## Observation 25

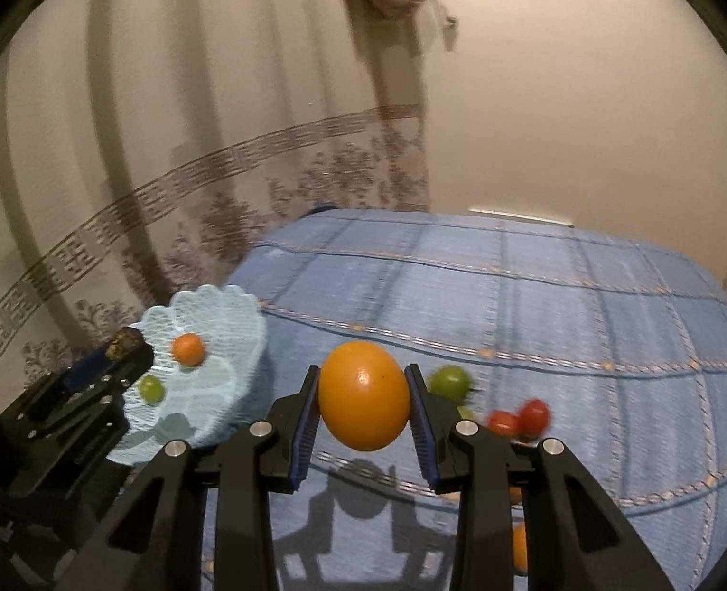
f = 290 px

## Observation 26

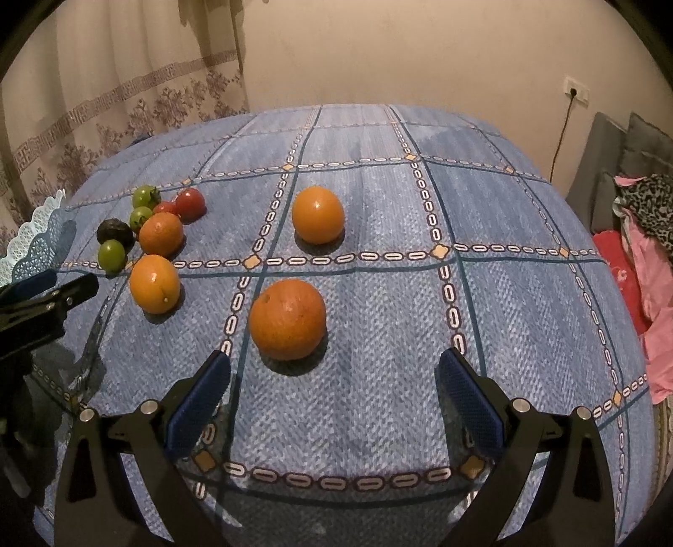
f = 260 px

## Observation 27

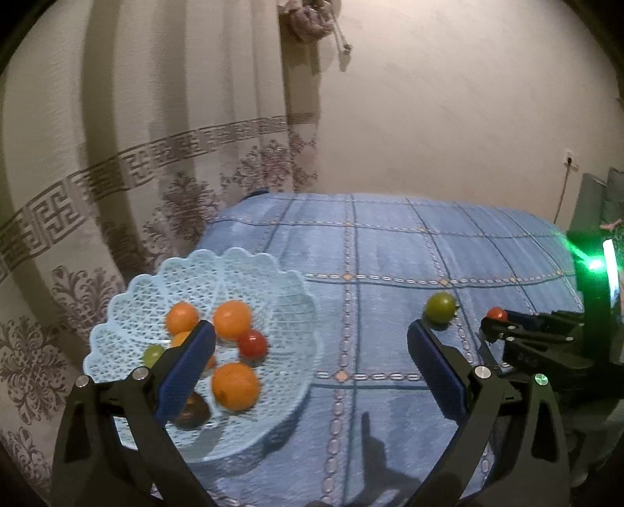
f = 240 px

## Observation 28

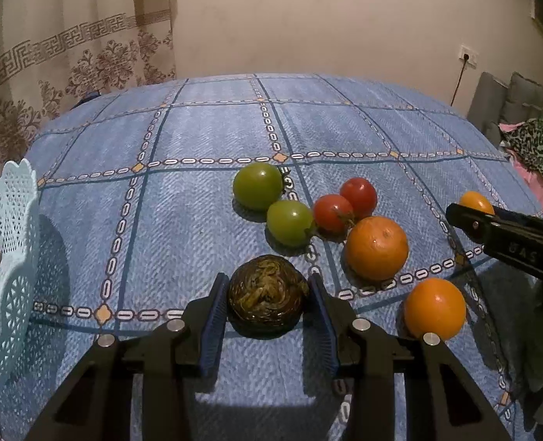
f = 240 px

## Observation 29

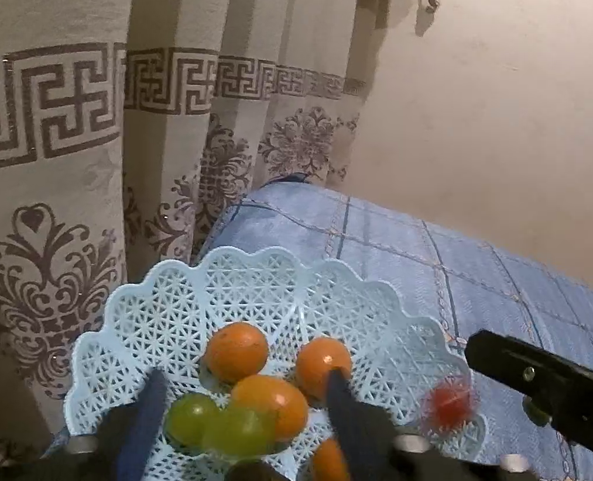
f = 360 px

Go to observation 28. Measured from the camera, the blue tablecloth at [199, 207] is 16.4 cm away.
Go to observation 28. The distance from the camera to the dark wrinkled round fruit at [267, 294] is 10.4 cm.
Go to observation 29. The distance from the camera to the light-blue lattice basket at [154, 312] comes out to 20.5 cm.
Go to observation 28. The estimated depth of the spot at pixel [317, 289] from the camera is 10.3 cm.
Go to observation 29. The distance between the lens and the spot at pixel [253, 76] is 38.2 cm.
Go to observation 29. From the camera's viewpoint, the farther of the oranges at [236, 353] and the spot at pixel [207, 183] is the spot at pixel [207, 183].
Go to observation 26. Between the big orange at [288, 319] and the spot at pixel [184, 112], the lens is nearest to the big orange at [288, 319].
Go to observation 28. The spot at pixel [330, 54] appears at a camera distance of 85.8 cm.
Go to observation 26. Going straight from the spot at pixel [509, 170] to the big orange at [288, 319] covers 29.3 cm.
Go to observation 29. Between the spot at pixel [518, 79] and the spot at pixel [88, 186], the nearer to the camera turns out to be the spot at pixel [88, 186].
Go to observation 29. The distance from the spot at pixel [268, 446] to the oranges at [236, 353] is 6.2 cm.
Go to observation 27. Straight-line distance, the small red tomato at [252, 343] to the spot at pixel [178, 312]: 8.4 cm.
